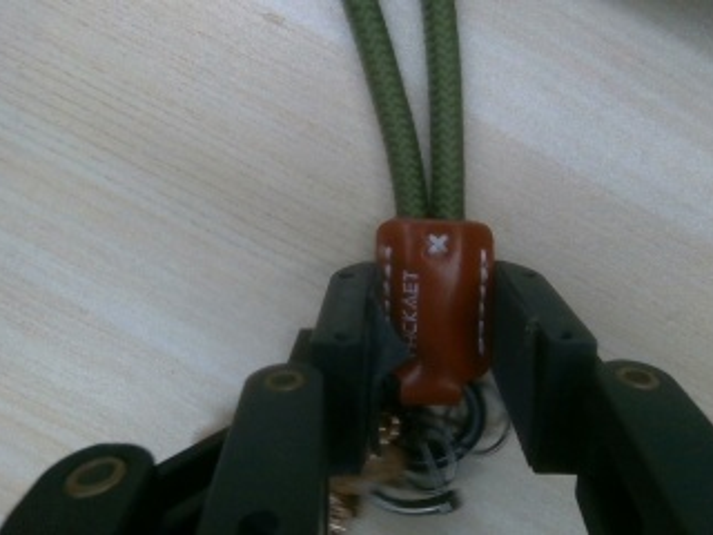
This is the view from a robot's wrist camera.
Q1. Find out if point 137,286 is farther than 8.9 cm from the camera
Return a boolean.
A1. true

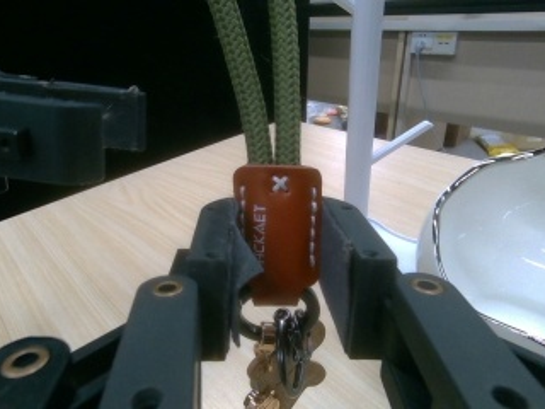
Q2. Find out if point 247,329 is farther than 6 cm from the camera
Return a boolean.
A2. true

